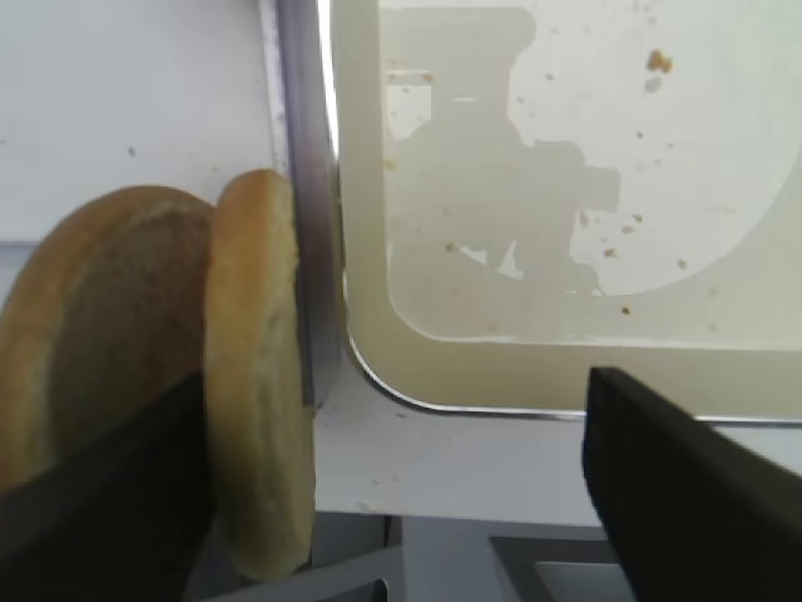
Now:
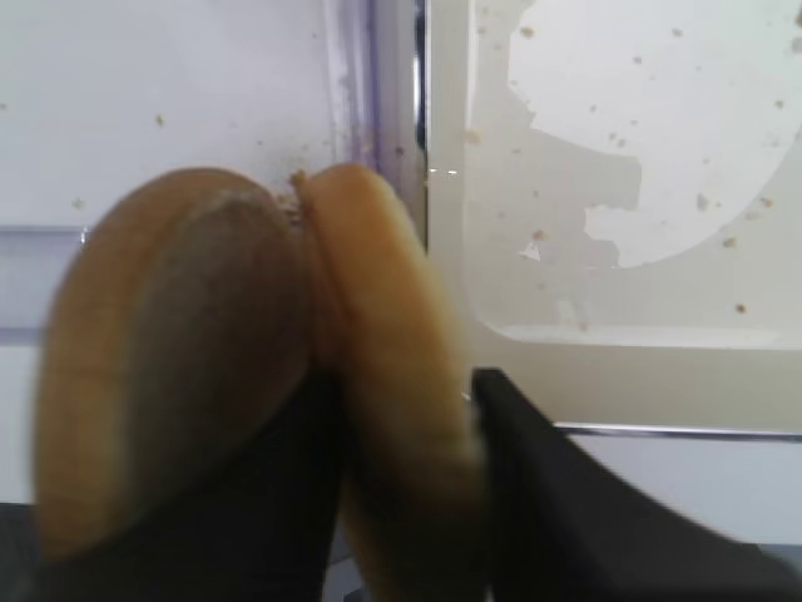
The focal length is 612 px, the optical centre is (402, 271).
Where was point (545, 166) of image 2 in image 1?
[452, 188]
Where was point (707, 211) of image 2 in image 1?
[590, 226]
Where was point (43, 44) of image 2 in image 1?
[35, 89]
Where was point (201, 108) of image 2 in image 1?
[164, 141]
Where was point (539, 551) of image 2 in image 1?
on the gripper
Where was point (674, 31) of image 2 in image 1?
[549, 77]
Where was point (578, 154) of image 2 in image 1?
[478, 179]
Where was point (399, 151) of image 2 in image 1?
[325, 175]
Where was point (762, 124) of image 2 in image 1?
[629, 153]
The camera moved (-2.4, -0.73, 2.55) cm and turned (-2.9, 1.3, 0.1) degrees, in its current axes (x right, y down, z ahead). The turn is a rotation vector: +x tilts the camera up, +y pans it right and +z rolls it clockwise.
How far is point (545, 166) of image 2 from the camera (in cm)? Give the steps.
Same point in image 1: (452, 188)
Lens distortion: small
With the camera's turn undone = (452, 188) rotated by (2.9, -1.3, -0.1) degrees = (438, 156)
Disparity in x = 438 - 545 = -107 px
Pixels from centre = 438 - 402 = 36 px
Depth = (focal length * move right - pixels from centre * move ahead) / disparity = (612 * (-2.4) - 36 * 2.55) / (-107) = (-1468.8 - 91.8) / (-107) = -1560.6 / (-107) = 14.6 cm
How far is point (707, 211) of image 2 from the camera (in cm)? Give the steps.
Same point in image 1: (590, 226)
Lens distortion: small
With the camera's turn undone = (590, 226) rotated by (2.9, -1.3, -0.1) degrees = (576, 195)
Disparity in x = 576 - 707 = -131 px
Pixels from centre = 576 - 402 = 174 px
Depth = (focal length * move right - pixels from centre * move ahead) / disparity = (612 * (-2.4) - 174 * 2.55) / (-131) = (-1468.8 - 443.7) / (-131) = -1912.5 / (-131) = 14.6 cm
